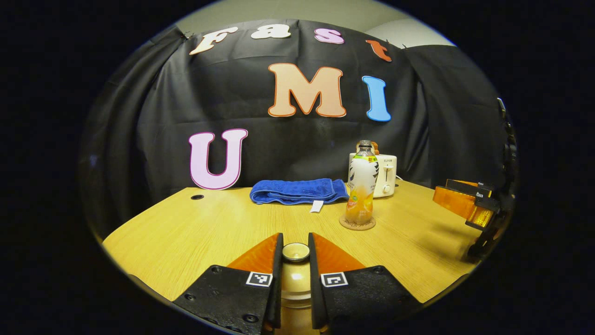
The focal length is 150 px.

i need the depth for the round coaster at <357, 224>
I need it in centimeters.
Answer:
29.5
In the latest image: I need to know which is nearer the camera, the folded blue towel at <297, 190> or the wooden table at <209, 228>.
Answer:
wooden table
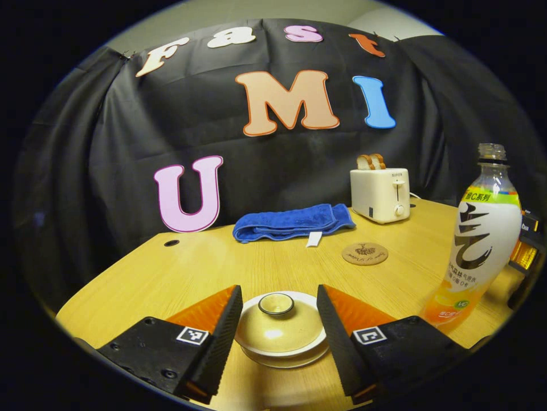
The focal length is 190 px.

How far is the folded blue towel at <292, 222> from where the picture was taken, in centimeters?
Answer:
49.2
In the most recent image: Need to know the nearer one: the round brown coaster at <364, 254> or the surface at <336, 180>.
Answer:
round brown coaster at <364, 254>
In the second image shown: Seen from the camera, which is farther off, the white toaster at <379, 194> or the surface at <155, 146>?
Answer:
surface at <155, 146>
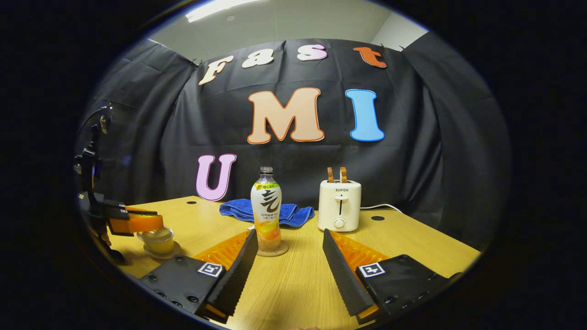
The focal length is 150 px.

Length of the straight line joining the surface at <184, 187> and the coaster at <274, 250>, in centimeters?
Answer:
86.2
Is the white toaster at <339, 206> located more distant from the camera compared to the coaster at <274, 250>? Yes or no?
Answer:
yes
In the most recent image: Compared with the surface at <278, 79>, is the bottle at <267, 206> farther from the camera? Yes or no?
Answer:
no
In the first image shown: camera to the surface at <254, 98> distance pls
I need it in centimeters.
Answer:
52.9
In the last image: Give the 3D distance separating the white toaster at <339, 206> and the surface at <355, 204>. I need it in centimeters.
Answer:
4.4
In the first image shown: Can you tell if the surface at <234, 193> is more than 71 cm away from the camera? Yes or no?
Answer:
no
